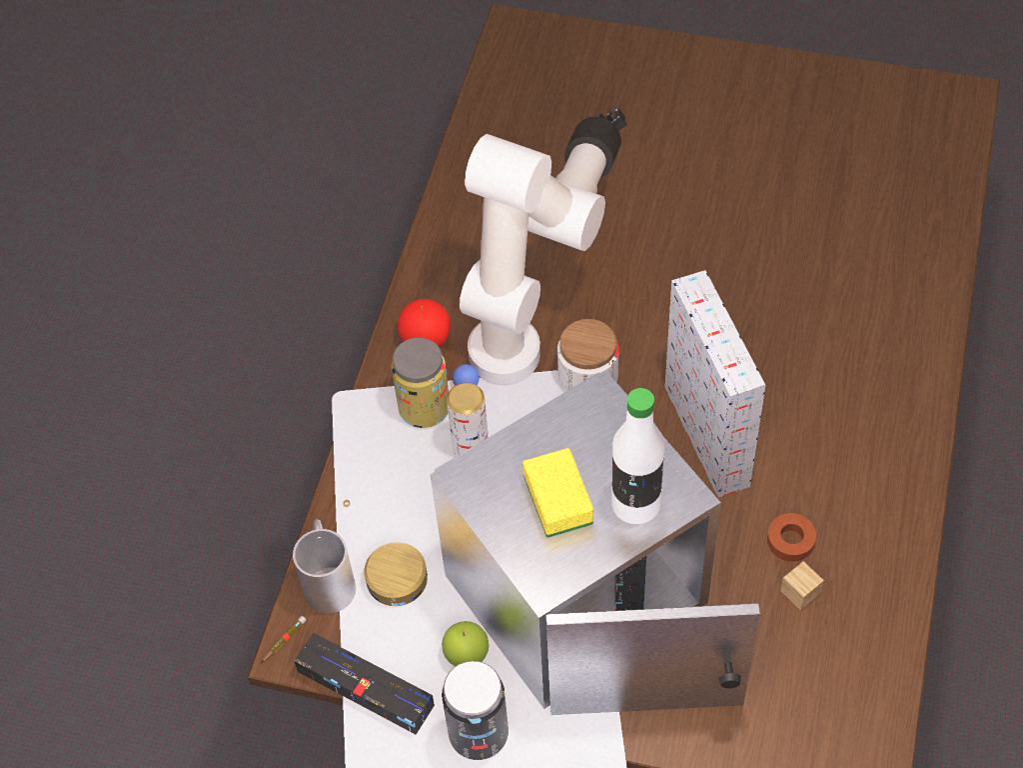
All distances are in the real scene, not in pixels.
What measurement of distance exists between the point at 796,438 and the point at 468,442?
47.7 cm

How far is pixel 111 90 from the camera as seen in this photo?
12.717ft

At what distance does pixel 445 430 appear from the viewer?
2.49 metres

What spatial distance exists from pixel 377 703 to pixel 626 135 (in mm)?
1074

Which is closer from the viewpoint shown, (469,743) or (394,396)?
(469,743)

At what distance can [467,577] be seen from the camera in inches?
88.45

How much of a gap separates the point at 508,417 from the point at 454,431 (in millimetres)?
125

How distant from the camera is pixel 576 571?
6.730ft

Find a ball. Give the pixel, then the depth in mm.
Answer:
[466,375], 2500 mm

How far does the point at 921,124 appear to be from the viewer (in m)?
2.79

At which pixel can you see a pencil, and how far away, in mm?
[285, 638], 2308 mm

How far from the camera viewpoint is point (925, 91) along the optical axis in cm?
283.3

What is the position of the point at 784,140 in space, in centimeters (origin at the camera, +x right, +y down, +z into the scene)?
(44.6, -39.7, 278.5)

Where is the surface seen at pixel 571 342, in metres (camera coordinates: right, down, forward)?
(0.087, -0.060, 2.457)

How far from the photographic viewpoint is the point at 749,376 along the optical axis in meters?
2.21

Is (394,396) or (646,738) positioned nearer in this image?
(646,738)

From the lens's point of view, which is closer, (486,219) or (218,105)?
(486,219)

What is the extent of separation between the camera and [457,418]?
2366 mm

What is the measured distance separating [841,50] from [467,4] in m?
0.87
